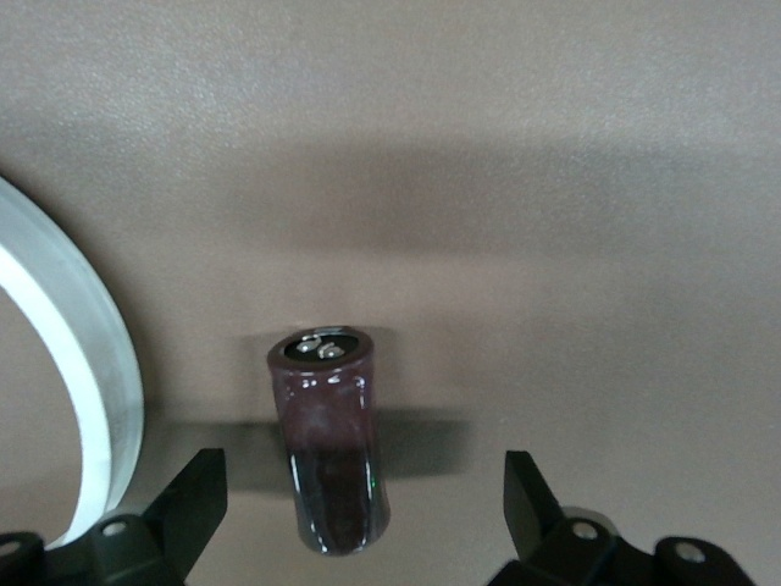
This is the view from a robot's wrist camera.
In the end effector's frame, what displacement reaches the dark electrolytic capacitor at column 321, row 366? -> You'd move 0.3 in to the left, 1.9 in up and 1.4 in back.
